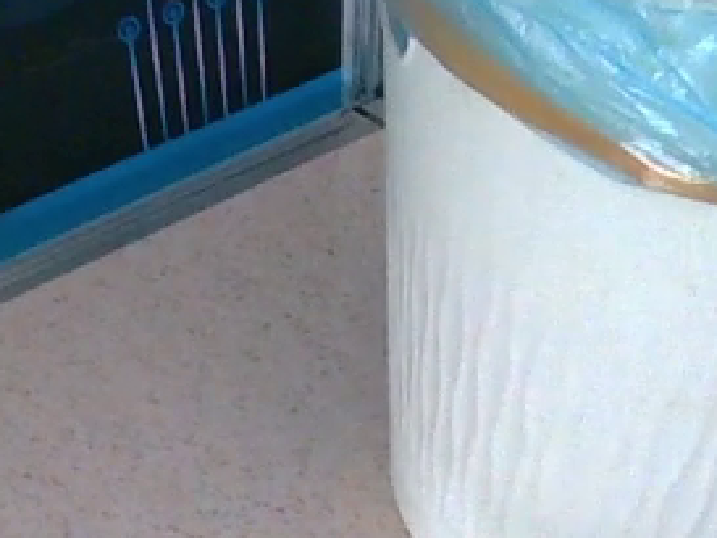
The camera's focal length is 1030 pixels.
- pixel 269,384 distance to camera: 57.6 centimeters.
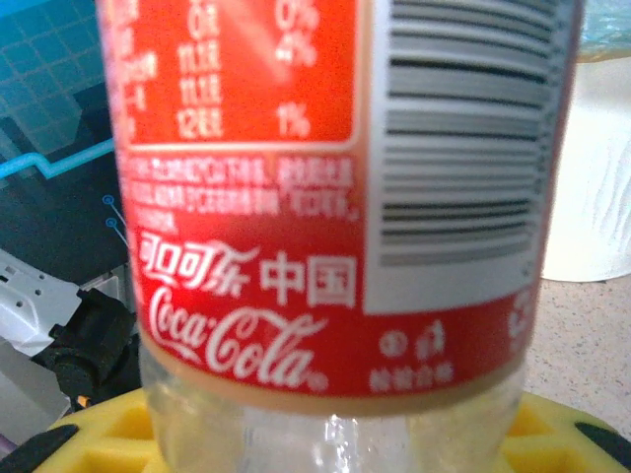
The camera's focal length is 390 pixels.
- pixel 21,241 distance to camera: 63.2 centimeters.
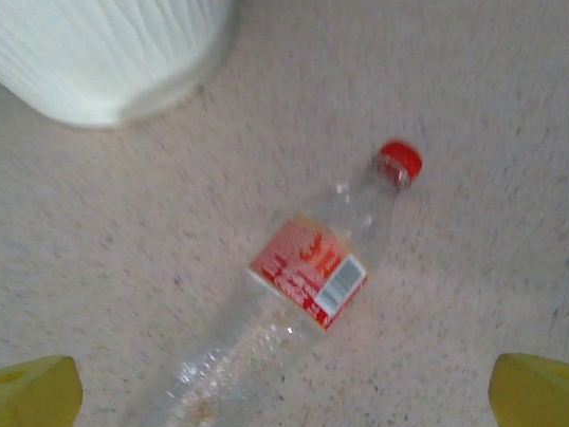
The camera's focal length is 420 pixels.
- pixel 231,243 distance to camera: 30.0 centimeters.
